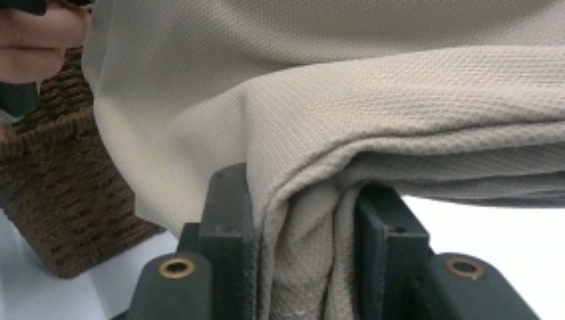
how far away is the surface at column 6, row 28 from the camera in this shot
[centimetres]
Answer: about 16.4 centimetres
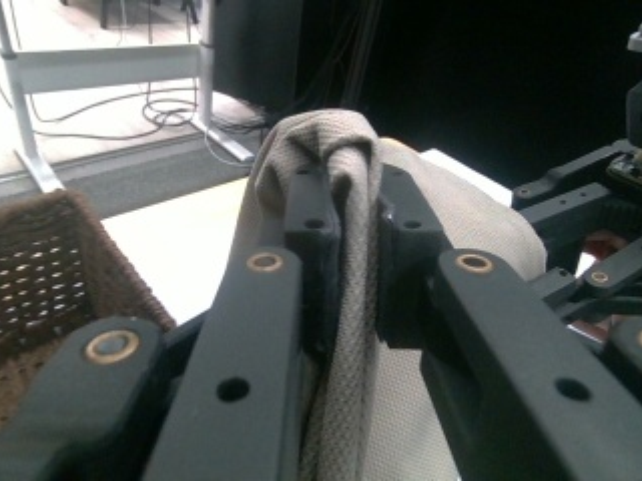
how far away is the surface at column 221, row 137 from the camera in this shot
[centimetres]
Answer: about 203.4 centimetres
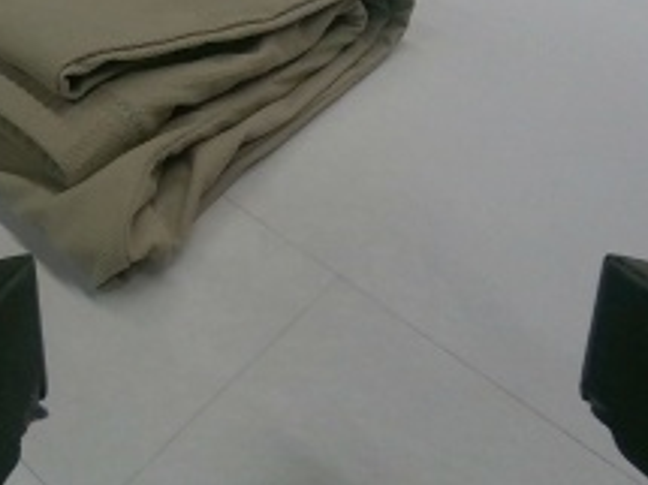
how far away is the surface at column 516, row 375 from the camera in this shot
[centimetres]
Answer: about 17.6 centimetres
